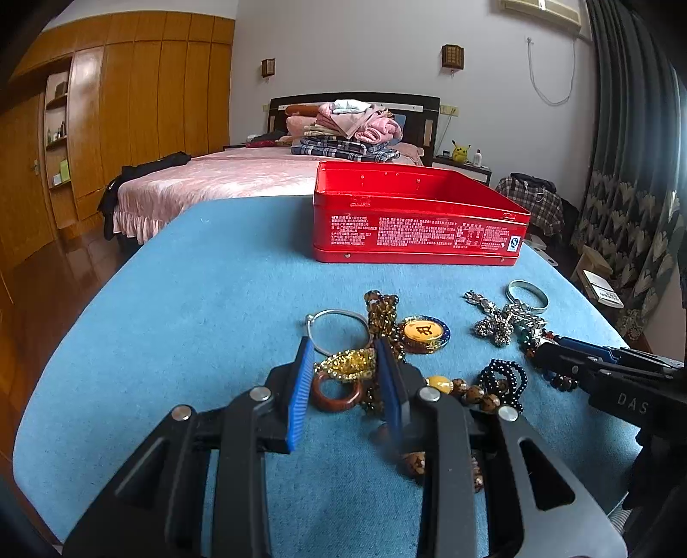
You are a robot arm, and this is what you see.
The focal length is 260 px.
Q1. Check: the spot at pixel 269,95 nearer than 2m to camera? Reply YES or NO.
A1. NO

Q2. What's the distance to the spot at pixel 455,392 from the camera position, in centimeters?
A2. Maybe 12.8cm.

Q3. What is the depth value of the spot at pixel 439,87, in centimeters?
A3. Roughly 177.5cm.

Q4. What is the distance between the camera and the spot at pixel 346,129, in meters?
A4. 1.229m.

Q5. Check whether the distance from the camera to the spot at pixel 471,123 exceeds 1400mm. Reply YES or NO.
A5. YES

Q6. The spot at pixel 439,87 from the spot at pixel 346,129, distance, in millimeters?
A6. Estimated: 1369mm.

